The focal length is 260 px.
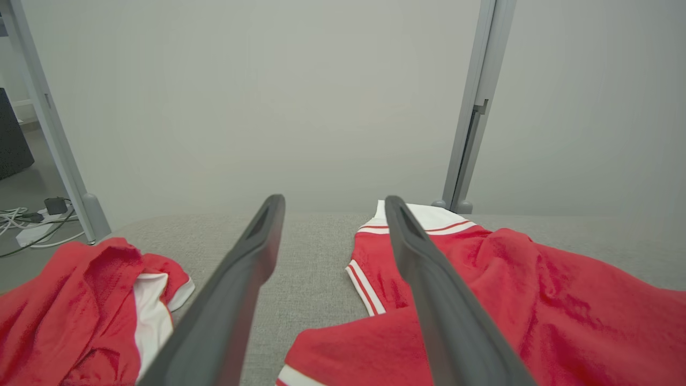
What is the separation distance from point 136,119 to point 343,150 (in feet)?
1.63

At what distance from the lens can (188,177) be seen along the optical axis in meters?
0.67

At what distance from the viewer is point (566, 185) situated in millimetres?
675

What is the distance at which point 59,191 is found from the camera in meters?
1.22

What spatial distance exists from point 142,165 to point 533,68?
956mm

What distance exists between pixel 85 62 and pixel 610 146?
1255mm

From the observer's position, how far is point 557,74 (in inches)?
22.10

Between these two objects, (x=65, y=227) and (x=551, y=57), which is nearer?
(x=551, y=57)

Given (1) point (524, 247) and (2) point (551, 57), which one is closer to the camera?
(1) point (524, 247)

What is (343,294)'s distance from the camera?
25.0cm

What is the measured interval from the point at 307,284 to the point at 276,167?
1.462 ft

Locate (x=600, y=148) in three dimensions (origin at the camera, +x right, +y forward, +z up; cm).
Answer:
(64.3, 63.1, 9.6)

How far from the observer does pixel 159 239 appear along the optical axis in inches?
13.44

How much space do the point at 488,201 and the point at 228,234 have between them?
2.125ft

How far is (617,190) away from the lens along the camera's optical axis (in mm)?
677

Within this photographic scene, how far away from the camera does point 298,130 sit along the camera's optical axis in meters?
0.62

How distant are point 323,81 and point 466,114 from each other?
33.7 cm

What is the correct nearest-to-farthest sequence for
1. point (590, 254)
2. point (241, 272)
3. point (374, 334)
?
point (241, 272)
point (374, 334)
point (590, 254)

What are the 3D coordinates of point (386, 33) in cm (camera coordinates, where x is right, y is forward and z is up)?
(8.9, 53.6, 31.6)

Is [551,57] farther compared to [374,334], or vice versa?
[551,57]

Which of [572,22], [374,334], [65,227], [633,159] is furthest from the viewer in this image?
[65,227]

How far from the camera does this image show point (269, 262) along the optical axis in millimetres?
83

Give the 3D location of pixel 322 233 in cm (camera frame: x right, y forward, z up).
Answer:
(-2.6, 35.2, -6.2)
